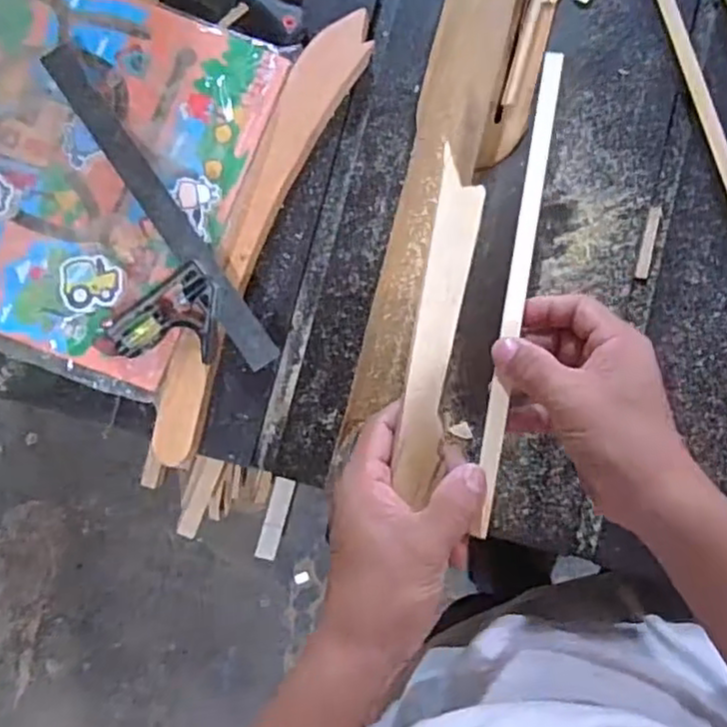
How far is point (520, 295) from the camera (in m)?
0.412
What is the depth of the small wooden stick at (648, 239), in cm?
54.5
